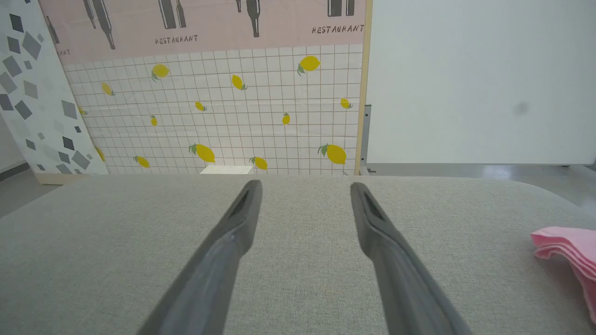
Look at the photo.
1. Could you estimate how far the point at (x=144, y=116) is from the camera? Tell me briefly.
Its depth is about 99.7 centimeters.
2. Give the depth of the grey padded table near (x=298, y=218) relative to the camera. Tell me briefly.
Looks like 33.9 centimeters.
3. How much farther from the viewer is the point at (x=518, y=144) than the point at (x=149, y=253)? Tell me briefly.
Close to 72.4 centimeters.
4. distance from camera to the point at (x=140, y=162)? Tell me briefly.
Around 111.5 centimeters.
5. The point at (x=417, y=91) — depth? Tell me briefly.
Approximately 97.6 centimeters.
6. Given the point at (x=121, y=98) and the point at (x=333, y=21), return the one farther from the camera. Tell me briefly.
The point at (x=121, y=98) is deeper.
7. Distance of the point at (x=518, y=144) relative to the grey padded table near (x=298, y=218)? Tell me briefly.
Around 122.2 centimeters.
